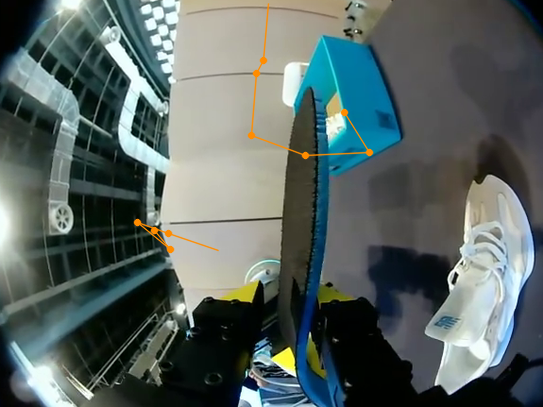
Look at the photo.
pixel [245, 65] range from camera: 1.60 m
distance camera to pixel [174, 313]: 7.26 m
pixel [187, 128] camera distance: 1.69 m
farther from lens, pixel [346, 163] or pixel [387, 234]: Pixel [346, 163]
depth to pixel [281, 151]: 1.84 m
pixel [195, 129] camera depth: 1.70 m
